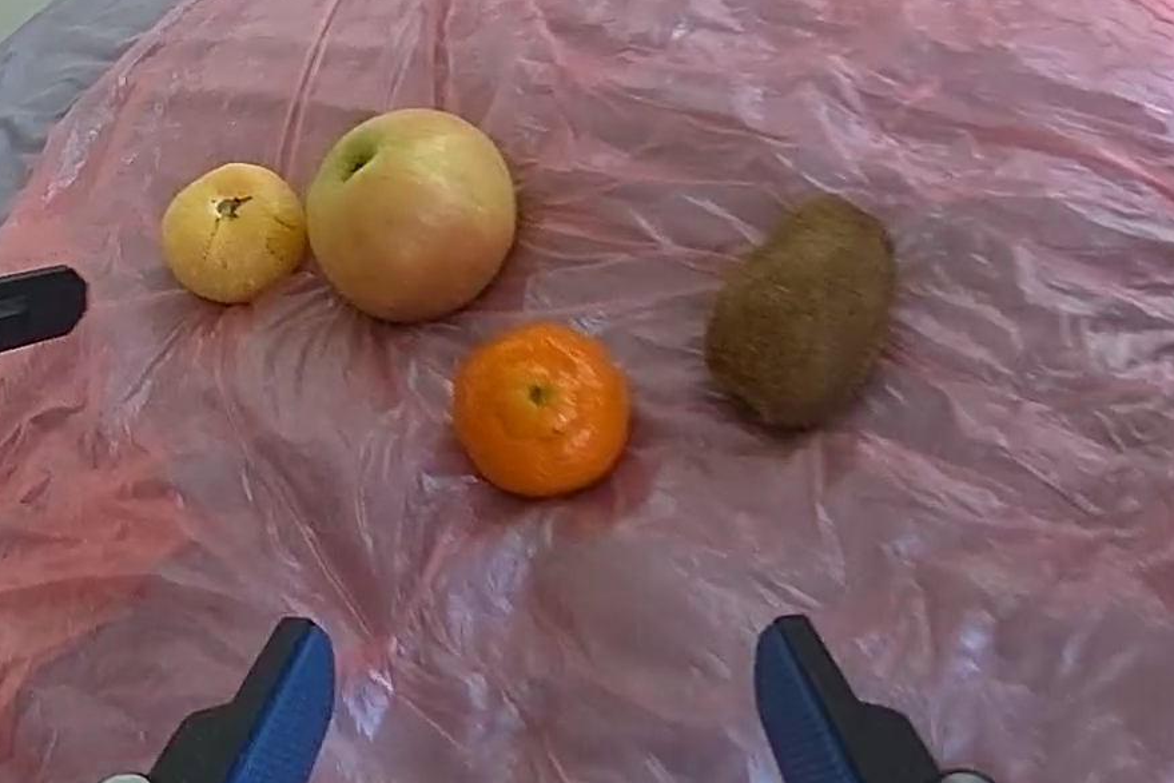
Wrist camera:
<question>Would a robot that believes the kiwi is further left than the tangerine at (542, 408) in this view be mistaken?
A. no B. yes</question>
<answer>B. yes</answer>
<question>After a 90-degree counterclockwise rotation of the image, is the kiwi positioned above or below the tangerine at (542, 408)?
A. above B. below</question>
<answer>A. above</answer>
